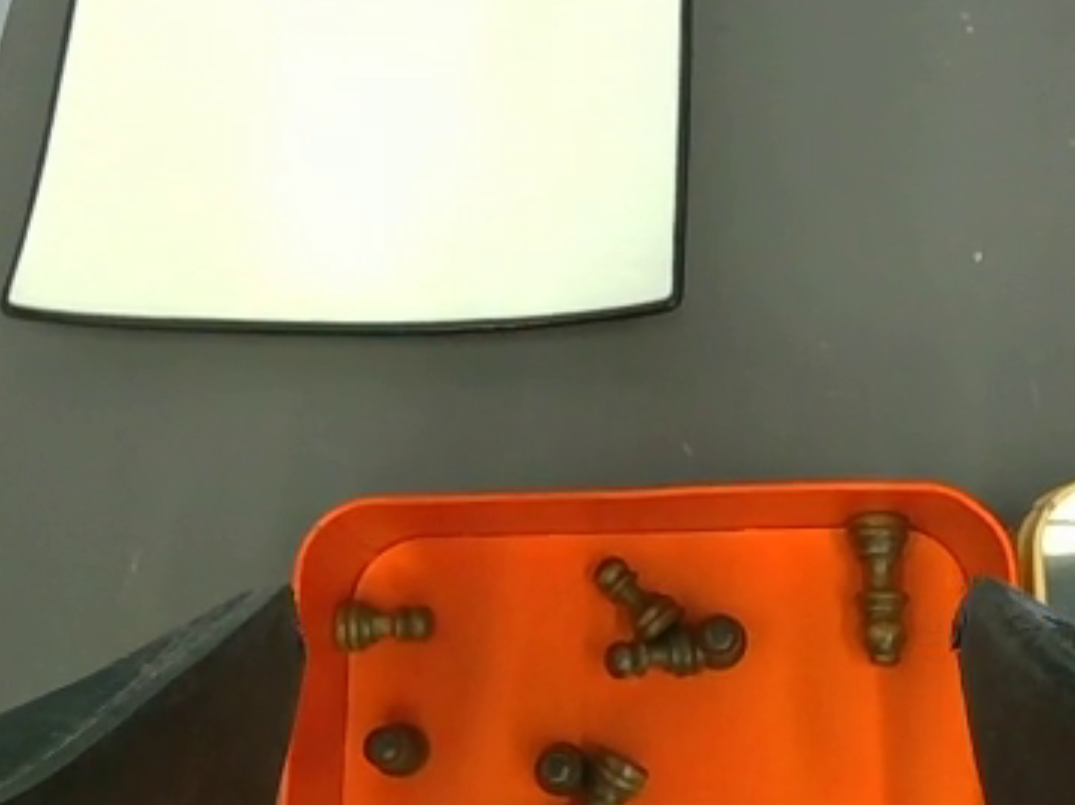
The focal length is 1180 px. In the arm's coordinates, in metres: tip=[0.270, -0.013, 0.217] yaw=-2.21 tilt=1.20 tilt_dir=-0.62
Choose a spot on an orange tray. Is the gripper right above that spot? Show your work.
Orange tray: pixel (662, 512)
Where the gripper would land: (665, 751)
Gap right in the picture ~ 0.000 m
Gap up in the picture ~ 0.061 m
Picture right, in the arm's axes = (cos(yaw), sin(yaw)) = (cos(-2.21), sin(-2.21)) = (-0.597, -0.803)
Picture up, in the arm's axes = (-sin(yaw), cos(yaw)) = (0.803, -0.597)
Move = gap right * picture right + gap up * picture up = 0.000 * (-0.597, -0.803) + 0.061 * (0.803, -0.597) = (0.049, -0.036) m
Target = tip + move = (0.270, -0.013) + (0.049, -0.036) = (0.319, -0.049) m
Distance to move = sqrt(0.049**2 + (-0.036)**2) = 0.061 m
Lined up (within 0.02 m)? 0.061 >= 0.02, so no
